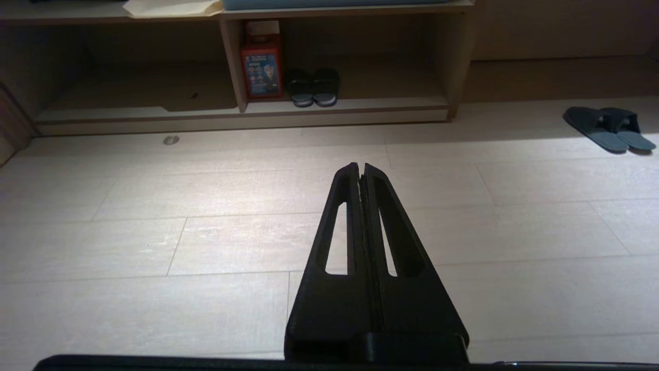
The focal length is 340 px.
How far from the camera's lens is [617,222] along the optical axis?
0.954m

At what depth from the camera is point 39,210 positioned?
1026 millimetres

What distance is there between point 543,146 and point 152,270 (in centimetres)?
134.3

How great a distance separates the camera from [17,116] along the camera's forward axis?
3.960ft

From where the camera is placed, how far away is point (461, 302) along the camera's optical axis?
2.591 feet

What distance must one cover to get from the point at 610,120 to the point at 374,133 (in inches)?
35.25

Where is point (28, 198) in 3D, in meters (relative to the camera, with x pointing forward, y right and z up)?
(1.063, -0.972, -0.032)

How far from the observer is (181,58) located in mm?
1602

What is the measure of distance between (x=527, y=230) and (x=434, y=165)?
0.349m

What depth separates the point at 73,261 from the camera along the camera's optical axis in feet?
2.922

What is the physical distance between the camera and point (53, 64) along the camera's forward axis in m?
1.360

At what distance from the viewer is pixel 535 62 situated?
1697 millimetres

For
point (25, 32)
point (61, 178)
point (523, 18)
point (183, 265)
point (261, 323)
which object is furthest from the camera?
point (523, 18)

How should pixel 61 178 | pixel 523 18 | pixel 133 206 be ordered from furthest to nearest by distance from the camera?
pixel 523 18 > pixel 61 178 > pixel 133 206

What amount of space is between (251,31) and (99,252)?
935mm

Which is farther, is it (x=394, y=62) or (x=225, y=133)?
(x=394, y=62)

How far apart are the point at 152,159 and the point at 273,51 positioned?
23.06 inches

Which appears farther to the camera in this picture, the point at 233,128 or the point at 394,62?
the point at 394,62

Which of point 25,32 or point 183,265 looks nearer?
point 183,265

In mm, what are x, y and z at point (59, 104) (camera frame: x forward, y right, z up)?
(1331, -1091, 339)

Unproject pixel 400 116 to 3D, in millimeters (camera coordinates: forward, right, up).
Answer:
(1300, 272, 282)

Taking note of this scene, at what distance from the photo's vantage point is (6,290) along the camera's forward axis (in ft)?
2.740

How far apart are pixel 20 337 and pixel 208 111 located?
33.77 inches
